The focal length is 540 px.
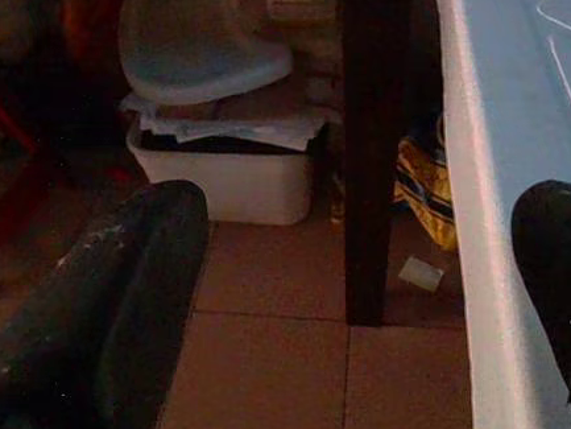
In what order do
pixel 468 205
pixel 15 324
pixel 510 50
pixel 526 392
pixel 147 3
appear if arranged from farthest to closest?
pixel 147 3 > pixel 510 50 > pixel 468 205 > pixel 526 392 > pixel 15 324

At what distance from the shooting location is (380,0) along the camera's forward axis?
407mm

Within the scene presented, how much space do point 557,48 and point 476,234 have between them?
0.10 meters

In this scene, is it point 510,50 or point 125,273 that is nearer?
point 125,273

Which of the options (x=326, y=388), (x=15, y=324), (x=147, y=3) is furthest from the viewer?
(x=147, y=3)

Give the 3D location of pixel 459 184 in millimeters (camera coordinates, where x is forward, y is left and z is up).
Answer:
(161, -53, 9)

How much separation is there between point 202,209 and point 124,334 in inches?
1.57

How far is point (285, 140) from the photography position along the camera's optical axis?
0.81 m

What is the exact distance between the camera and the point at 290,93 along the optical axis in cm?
84.6

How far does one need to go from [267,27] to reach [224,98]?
16.2 centimetres

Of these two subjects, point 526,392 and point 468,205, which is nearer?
point 526,392

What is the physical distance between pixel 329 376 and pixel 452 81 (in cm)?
67.7

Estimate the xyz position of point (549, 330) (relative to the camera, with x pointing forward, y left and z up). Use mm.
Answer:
(85, -43, -19)

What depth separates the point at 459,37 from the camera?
0.19m

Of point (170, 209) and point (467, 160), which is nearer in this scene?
point (170, 209)

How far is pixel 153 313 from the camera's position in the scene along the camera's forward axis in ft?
0.25

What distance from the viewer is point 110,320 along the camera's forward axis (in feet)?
0.21

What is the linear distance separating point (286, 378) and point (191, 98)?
445 mm

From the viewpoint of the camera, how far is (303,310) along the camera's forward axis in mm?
869

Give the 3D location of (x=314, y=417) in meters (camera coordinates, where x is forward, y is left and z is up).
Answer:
(0.776, -0.042, -0.285)

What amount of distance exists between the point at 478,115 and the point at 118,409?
0.433ft

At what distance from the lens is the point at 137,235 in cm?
7.5

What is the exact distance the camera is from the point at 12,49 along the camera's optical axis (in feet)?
3.47
